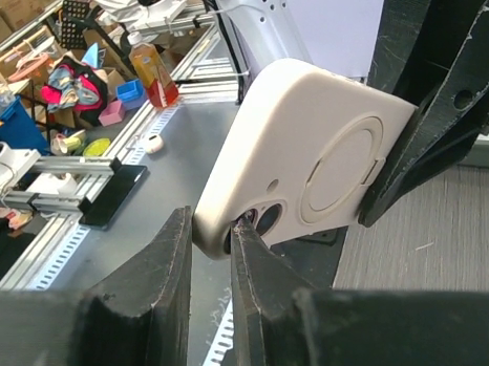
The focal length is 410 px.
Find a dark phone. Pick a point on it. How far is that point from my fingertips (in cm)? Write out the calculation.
Where the fingertips would meet: pixel (212, 223), depth ≈ 14.9 cm
Dark phone: pixel (114, 194), depth ≈ 81.4 cm
Ahead = object depth − fingertip depth = 81.4 − 14.9 = 66.5 cm
Right of the fingertips ≈ -20.5 cm
Down from the fingertips ≈ 2.3 cm
Total distance = √(ahead² + right² + down²) = √(66.5² + (-20.5)² + 2.3²) = 69.6 cm
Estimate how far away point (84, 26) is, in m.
3.361
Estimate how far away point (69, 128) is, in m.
2.903
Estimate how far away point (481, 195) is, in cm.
54.4
